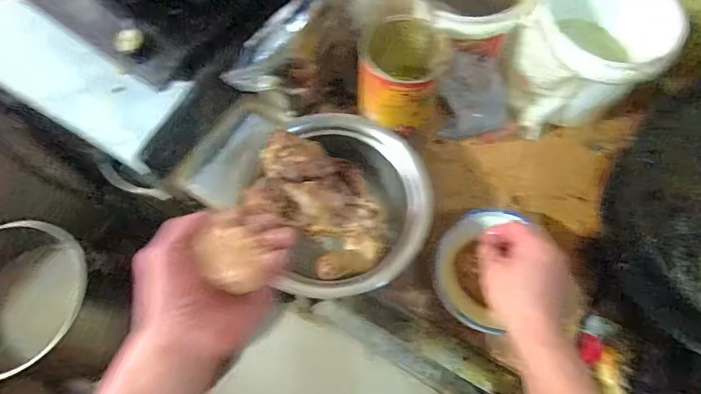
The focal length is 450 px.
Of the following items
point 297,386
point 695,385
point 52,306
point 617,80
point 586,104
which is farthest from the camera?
point 297,386

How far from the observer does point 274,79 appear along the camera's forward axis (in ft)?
1.97

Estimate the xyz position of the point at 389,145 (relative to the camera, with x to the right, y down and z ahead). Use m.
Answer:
(0.052, -0.068, 0.585)

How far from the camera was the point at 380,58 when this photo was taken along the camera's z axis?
0.61 meters

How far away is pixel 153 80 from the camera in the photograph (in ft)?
1.90

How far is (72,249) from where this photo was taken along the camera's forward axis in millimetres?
1047

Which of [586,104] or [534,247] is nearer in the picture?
[534,247]

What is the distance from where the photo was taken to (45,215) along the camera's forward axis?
1163 millimetres

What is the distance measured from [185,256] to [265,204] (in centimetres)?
19.8

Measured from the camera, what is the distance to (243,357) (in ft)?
4.50

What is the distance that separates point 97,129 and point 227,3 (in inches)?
9.54

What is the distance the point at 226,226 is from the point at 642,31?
0.63 m

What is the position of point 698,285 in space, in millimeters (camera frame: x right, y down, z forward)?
(375, 95, 462)

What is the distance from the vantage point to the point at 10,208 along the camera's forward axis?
43.21 inches

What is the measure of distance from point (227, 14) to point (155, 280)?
400 millimetres

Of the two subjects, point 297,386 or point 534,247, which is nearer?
point 534,247

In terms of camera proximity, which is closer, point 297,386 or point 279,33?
point 279,33

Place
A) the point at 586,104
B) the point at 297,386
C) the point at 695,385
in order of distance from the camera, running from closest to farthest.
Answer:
1. the point at 695,385
2. the point at 586,104
3. the point at 297,386

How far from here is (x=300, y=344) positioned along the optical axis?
1421 millimetres

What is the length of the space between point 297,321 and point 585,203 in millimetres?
1025

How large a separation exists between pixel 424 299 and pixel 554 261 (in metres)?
0.24

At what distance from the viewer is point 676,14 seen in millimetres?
579

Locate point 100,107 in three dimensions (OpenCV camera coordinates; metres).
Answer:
(-0.348, -0.125, 0.648)
